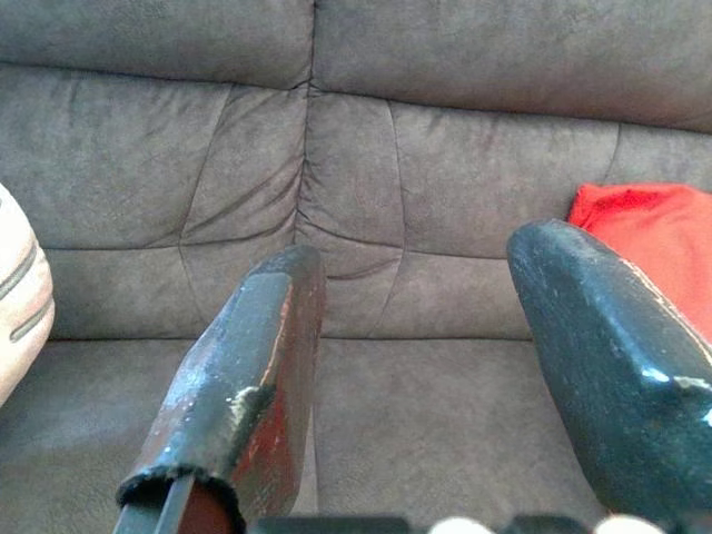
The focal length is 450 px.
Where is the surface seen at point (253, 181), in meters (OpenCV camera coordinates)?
(-0.119, -0.092, 0.547)

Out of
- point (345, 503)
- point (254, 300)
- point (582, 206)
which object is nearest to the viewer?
point (254, 300)

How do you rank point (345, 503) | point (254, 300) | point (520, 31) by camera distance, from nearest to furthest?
point (254, 300)
point (345, 503)
point (520, 31)

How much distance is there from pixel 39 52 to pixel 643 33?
66.9 cm

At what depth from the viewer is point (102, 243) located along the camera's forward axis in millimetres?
518

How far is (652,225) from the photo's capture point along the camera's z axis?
58.8cm

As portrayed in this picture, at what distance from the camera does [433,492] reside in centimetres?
45.4

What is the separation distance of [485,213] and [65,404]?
0.543m

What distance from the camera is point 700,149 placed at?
0.638m

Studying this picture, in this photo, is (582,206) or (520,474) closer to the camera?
(520,474)

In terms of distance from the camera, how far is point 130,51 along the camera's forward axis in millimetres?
469

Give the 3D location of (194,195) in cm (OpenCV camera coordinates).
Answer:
(-18.6, -7.3, 53.1)

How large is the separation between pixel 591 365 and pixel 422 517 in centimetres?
44.1

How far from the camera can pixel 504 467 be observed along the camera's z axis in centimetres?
48.1

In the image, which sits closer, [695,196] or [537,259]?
[537,259]

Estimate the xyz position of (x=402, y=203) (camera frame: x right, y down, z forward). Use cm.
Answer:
(6.6, -7.0, 58.0)

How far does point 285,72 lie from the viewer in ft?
1.714

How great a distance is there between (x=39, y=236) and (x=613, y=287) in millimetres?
580

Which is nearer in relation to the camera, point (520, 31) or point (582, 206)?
point (520, 31)

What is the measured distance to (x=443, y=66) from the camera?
52.0cm

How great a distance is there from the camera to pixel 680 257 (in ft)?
1.837

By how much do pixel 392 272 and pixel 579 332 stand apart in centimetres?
54.1

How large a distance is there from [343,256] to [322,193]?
8.8 centimetres
